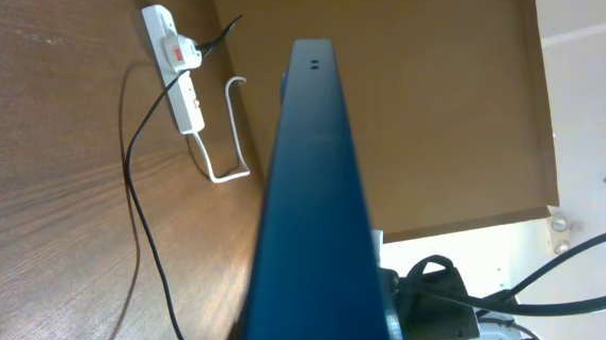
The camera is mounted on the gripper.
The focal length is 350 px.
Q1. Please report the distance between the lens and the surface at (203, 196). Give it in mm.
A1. 615

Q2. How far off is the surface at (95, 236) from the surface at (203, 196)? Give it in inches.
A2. 10.4

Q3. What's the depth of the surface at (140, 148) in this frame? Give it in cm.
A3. 46.3

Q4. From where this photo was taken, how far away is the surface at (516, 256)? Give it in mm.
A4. 2824

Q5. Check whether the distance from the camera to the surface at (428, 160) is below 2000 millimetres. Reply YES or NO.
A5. YES.

